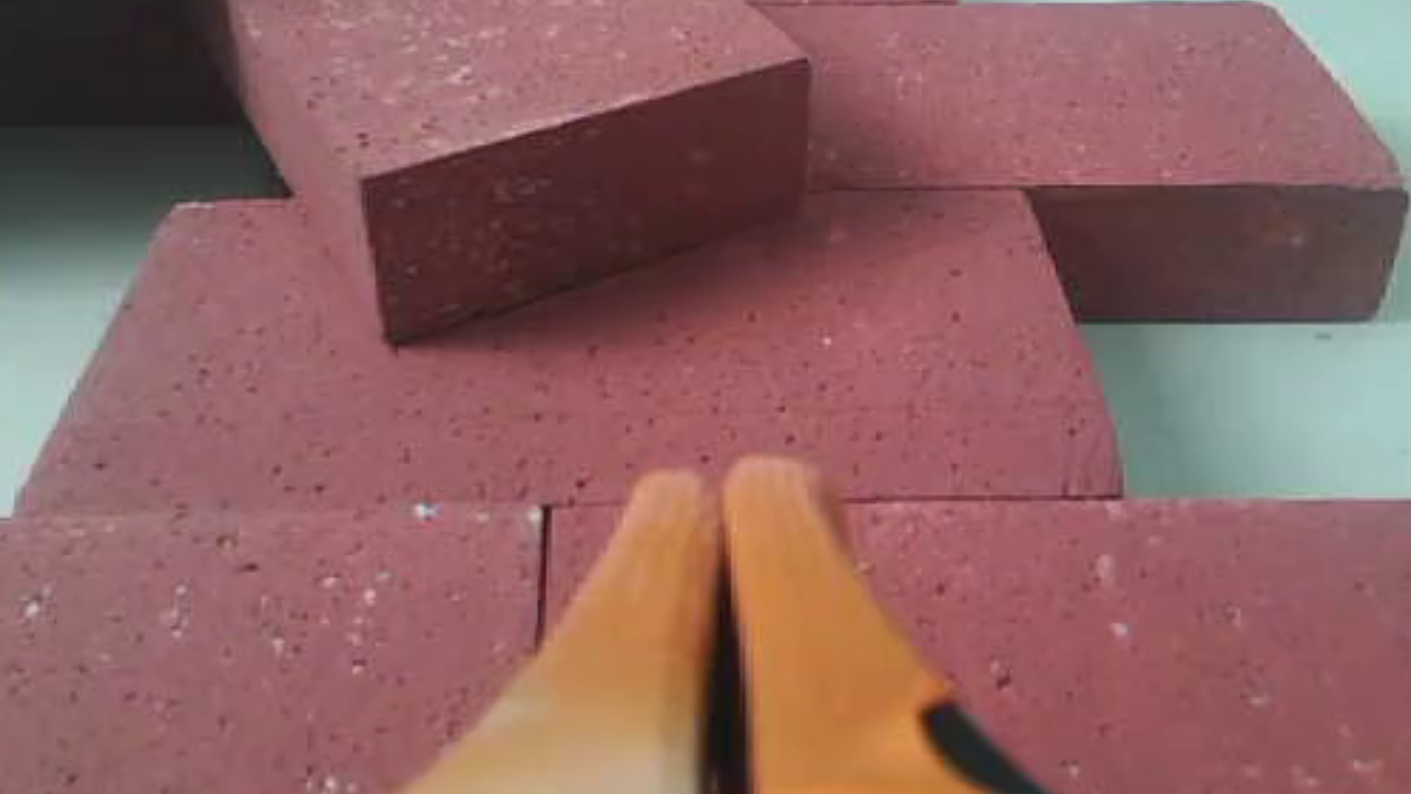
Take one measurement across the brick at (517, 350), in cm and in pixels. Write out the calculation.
Physical size ~ 23.4 cm
Edge pixels: (95, 358), (1079, 341)
Size in the image = sqrt((1079 - 95)**2 + (358 - 341)**2) = 984 px
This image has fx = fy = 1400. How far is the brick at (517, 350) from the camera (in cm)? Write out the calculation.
Depth = focal length * physical size / size in the image = 1400 * 23.4 / 984 = 33.3 cm
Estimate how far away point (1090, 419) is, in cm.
31.7
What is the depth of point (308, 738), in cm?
24.7
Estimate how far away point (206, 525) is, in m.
0.29
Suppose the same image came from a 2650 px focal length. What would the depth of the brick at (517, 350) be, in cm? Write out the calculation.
Depth = focal length * physical size / size in the image = 2650 * 23.4 / 984 = 63.0 cm
